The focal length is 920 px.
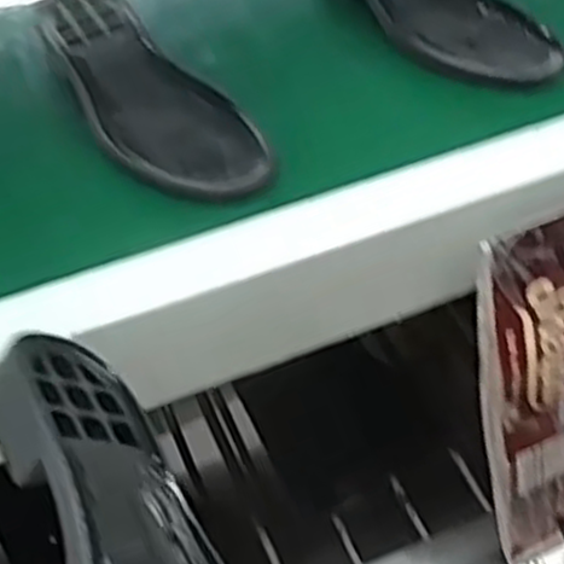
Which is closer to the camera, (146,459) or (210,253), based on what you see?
(146,459)

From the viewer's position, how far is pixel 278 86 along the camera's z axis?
0.63m

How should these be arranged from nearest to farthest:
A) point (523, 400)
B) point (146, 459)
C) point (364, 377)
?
point (146, 459)
point (523, 400)
point (364, 377)

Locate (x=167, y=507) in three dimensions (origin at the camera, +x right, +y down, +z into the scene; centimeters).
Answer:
(-4.6, 9.2, 37.2)

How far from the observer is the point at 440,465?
82.6 cm

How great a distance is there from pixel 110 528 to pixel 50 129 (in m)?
0.37

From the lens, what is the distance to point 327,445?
2.633ft

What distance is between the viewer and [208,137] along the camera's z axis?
0.58 metres

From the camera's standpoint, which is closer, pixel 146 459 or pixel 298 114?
pixel 146 459

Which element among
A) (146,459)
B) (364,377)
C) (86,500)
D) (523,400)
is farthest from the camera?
(364,377)

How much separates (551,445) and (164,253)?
0.31 metres

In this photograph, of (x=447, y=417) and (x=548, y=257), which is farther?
(x=447, y=417)

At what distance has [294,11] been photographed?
66.9cm

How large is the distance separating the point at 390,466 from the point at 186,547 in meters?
0.47

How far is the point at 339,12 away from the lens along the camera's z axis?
2.175 feet

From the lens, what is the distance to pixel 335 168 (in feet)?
1.97

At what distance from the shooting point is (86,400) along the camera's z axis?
39.1 cm

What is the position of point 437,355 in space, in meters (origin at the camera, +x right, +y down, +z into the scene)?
(0.147, 0.070, 0.863)

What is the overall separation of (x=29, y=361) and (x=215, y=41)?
0.35 m

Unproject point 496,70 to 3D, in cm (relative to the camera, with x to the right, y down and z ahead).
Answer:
(14.1, -13.8, 60.9)

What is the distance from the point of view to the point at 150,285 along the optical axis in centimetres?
50.7

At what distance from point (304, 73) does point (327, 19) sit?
5.3cm

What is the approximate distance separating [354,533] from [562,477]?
200 millimetres
